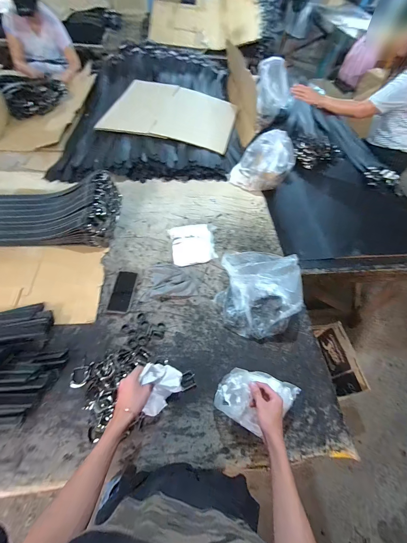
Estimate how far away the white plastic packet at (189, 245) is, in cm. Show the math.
Edges: (171, 249), (214, 242)
Actual size across the view ≈ 17.1 cm
Size in pixels = sqrt((214 - 171)^2 + (249 - 242)^2) = 44 px
Focal length ≈ 250 px
Depth = focal length * actual size / size in pixels = 250 * 17.1 / 44 = 97.2 cm
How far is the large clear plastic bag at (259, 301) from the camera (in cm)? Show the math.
Edges: (214, 299), (303, 299)
Actual size across the view ≈ 30.2 cm
Size in pixels = 303 - 214 = 89 px
Depth = focal length * actual size / size in pixels = 250 * 30.2 / 89 = 84.8 cm
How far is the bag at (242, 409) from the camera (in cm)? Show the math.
Edges: (224, 376), (284, 416)
Actual size across the view ≈ 19.1 cm
Size in pixels = sqrt((284 - 224)^2 + (416 - 376)^2) = 72 px
Depth = focal length * actual size / size in pixels = 250 * 19.1 / 72 = 66.3 cm
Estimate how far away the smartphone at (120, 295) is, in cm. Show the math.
Edges: (129, 272), (116, 313)
Actual size across the view ≈ 15.3 cm
Size in pixels = sqrt((129 - 116)^2 + (313 - 272)^2) = 43 px
Depth = focal length * actual size / size in pixels = 250 * 15.3 / 43 = 89.0 cm
